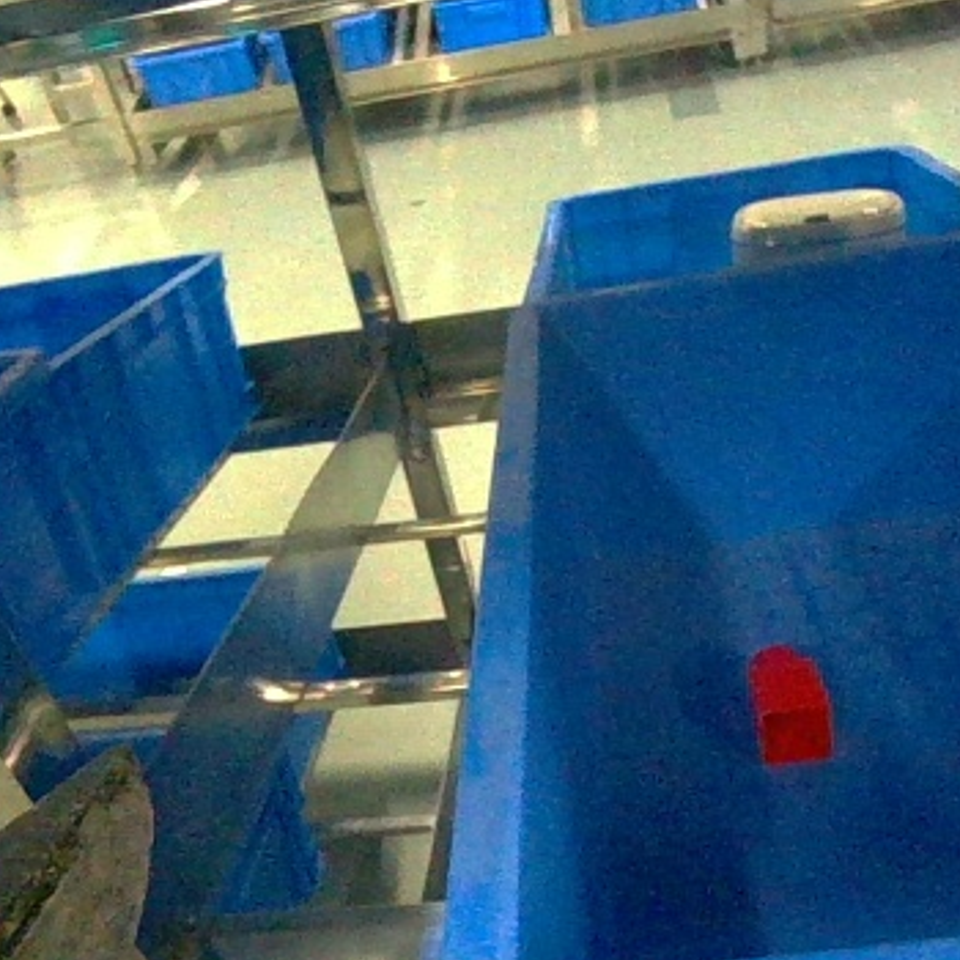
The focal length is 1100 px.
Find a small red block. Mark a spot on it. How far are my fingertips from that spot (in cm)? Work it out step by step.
Where the fingertips would meet: at (603, 786), depth ≈ 10.1 cm
Small red block: at (794, 706), depth ≈ 50.1 cm
Ahead = object depth − fingertip depth = 50.1 − 10.1 = 40.0 cm
Right of the fingertips ≈ 12.3 cm
Down from the fingertips ≈ 5.4 cm
Distance = √(ahead² + right² + down²) = √(40.0² + 12.3² + 5.4²) = 42.2 cm
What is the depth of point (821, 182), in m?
0.976
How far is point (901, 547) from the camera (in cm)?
65.4
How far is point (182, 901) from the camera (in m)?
0.496
